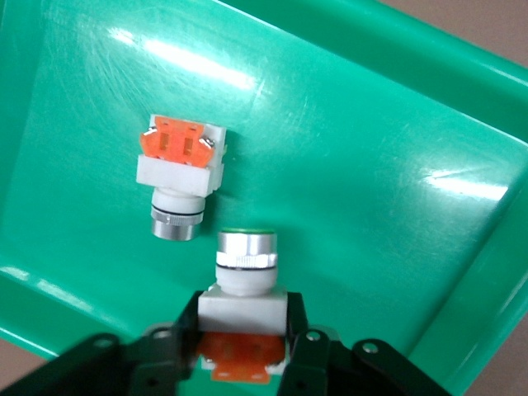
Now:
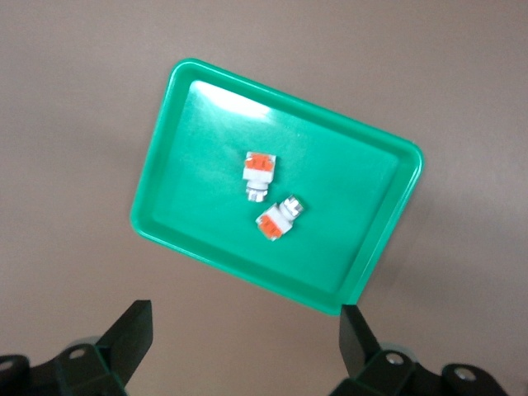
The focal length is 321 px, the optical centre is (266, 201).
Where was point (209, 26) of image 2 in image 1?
out of view
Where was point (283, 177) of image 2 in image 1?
[245, 183]
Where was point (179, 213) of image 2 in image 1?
[18, 248]
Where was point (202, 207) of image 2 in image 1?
[66, 239]
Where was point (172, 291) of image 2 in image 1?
out of view
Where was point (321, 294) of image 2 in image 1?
out of view
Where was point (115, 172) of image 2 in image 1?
out of view
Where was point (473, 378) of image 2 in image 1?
on the gripper
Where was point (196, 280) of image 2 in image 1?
hidden
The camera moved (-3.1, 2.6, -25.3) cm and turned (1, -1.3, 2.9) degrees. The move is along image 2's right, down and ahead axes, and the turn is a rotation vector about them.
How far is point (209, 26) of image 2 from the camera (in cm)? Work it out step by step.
Same point in image 1: out of view, so can't triangulate
Estimated depth ~ 40.6 cm
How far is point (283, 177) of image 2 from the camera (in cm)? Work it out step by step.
Same point in image 1: (245, 183)
Lens distortion: small
Without the rotation = (245, 183) rotated by (-1, 1.3, -2.9) degrees = (252, 190)
Disparity in x = 252 - 283 = -31 px
Pixels from centre = 252 - 266 = -14 px
Depth = (focal length * move right - pixels from centre * move ahead) / disparity = (321 * (-3.1) - (-14) * (-25.3)) / (-31) = (-995.1 - 354.2) / (-31) = -1349.3 / (-31) = 43.5 cm
